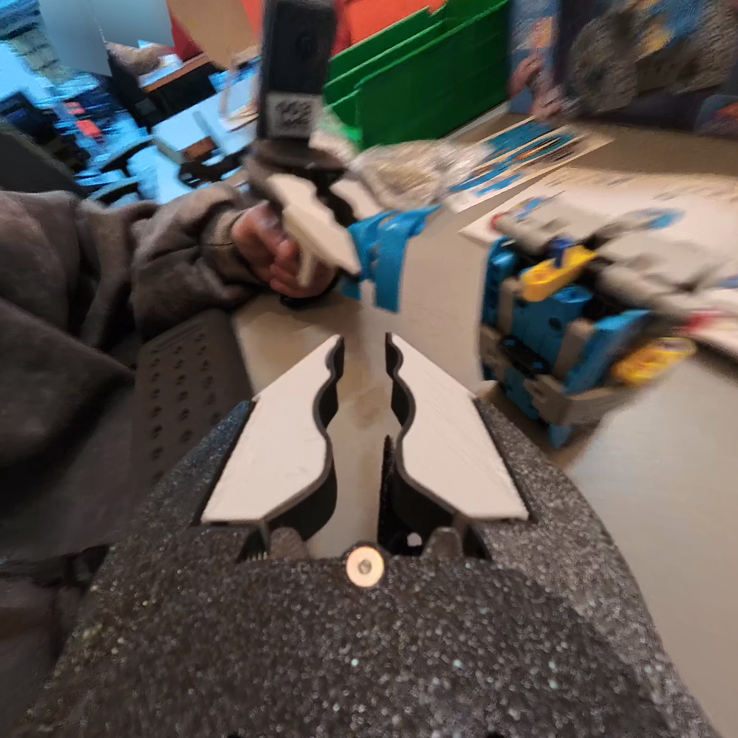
**How far off is the green bin at x=419, y=80 from whoever took this picture? (Unit: cm) Roughly is fine.**
38

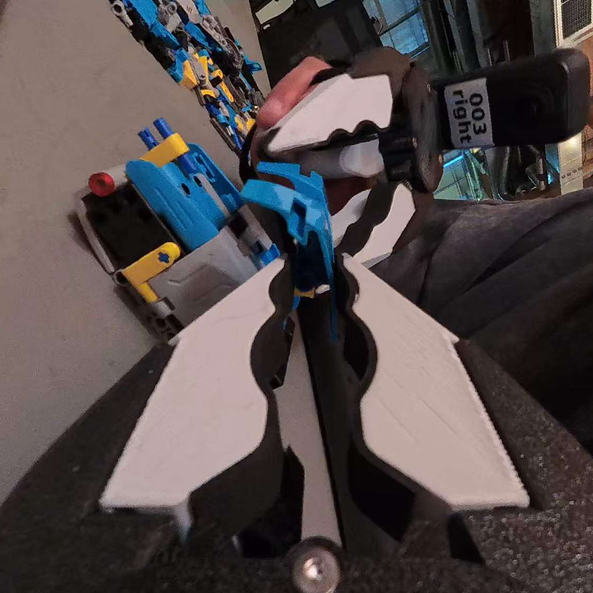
**How far off is the model at x=166, y=225 from whoever took this picture? (Unit: cm) Roughly is fine.**
17

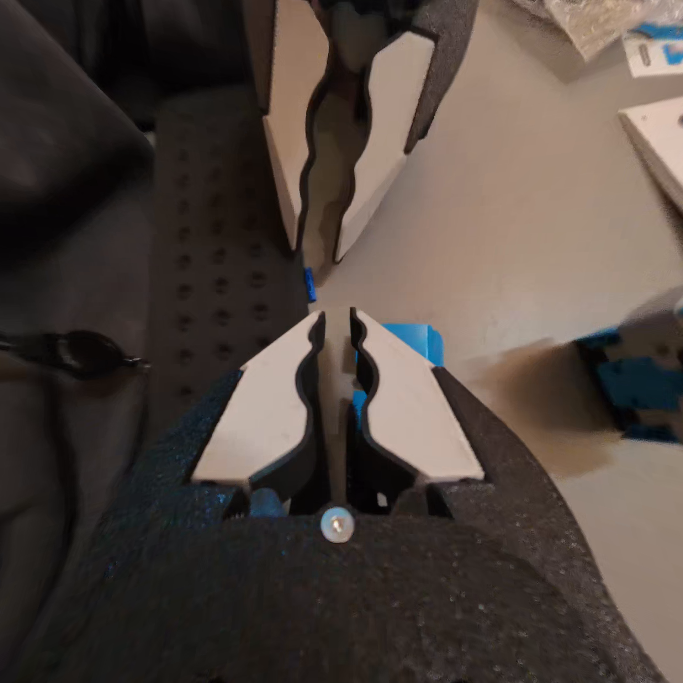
**How far off is the booklet at x=657, y=148 from whoever took this picture? (Unit: cm) Roughly is fine.**
19

